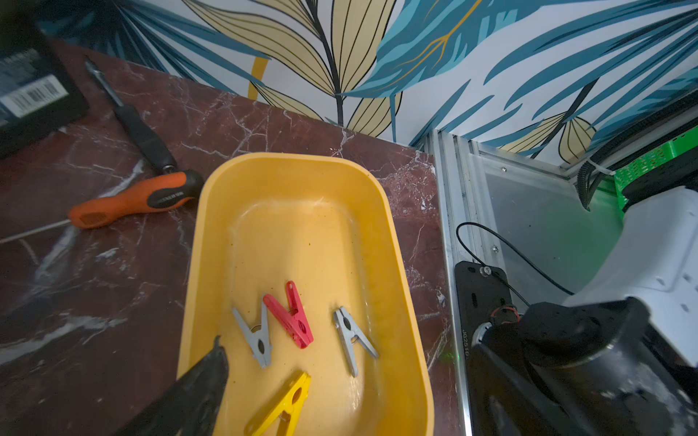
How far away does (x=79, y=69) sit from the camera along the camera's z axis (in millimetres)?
282

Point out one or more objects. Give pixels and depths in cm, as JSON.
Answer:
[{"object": "yellow tray", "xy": [287, 158], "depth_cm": 23.3}]

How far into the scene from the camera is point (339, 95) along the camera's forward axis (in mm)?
377

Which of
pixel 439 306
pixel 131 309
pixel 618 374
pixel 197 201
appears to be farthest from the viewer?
pixel 439 306

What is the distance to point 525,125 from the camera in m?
0.399

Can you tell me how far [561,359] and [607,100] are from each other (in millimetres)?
389

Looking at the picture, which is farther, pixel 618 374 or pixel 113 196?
pixel 113 196

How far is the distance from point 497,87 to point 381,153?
7.29 inches

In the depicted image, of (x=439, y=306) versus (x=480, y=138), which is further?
(x=480, y=138)

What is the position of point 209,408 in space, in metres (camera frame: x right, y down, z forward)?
(-0.047, 0.061, 0.083)

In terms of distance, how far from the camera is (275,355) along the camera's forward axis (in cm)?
21.5

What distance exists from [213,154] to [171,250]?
0.371 feet

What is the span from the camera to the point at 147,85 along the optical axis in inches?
11.81

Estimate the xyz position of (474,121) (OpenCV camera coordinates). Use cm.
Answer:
(20.6, -14.7, 39.9)

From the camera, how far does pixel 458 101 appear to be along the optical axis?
0.372 m

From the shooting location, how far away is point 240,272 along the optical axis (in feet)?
0.771

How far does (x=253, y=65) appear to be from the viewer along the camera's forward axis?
348 mm

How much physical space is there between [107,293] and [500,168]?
0.528 metres
